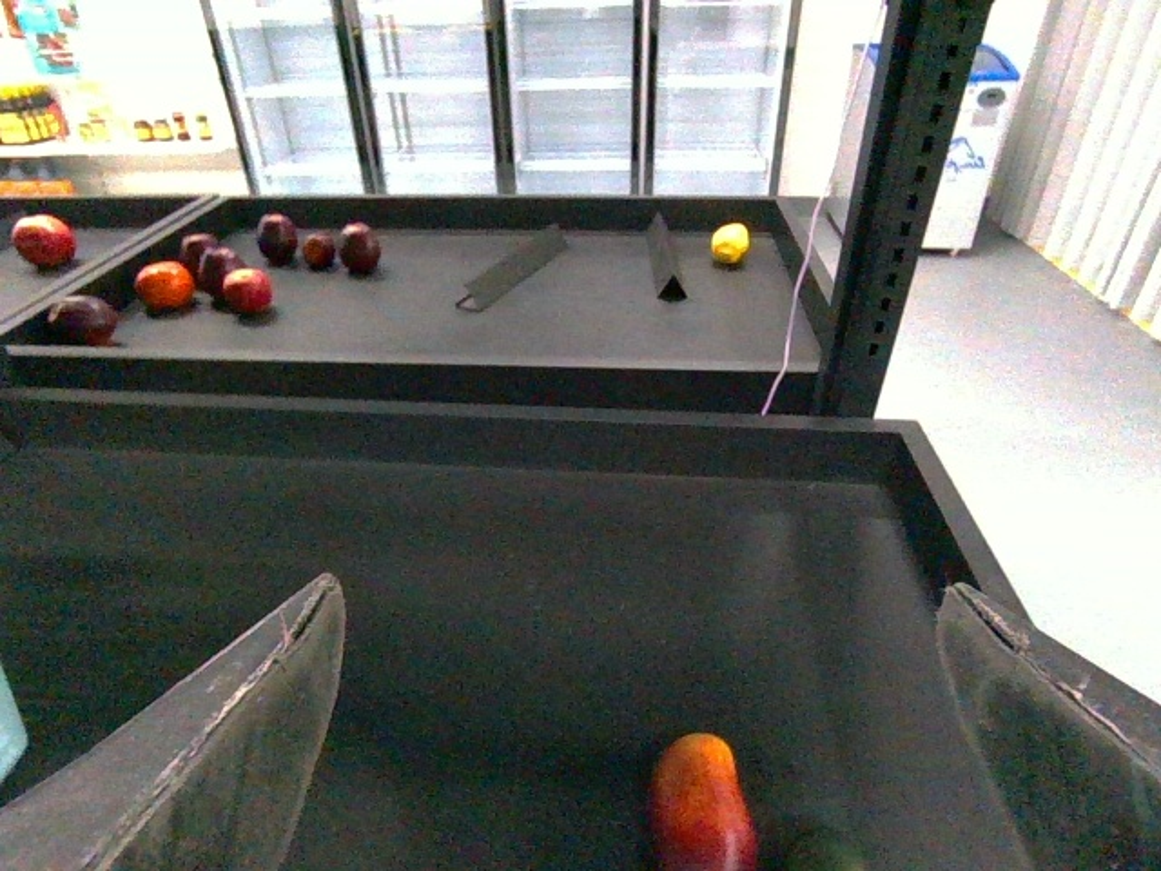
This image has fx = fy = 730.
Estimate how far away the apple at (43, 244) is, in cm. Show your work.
Physical span ≈ 9.8 cm
Opposite edges: (43, 215), (43, 267)
Span in the image = 267 - 215 = 52 px
Distance from the camera = focal length × physical span / span in the image = 730 × 9.8 / 52 = 137.6 cm
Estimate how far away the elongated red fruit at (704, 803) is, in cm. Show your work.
Physical span ≈ 5.9 cm
Opposite edges: (650, 809), (742, 800)
Span in the image = √((742 - 650)² + (809 - 800)²) = 92 px
Distance from the camera = focal length × physical span / span in the image = 730 × 5.9 / 92 = 46.8 cm
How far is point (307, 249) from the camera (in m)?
1.32
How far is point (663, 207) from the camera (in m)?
1.46
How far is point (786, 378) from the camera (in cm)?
82.4
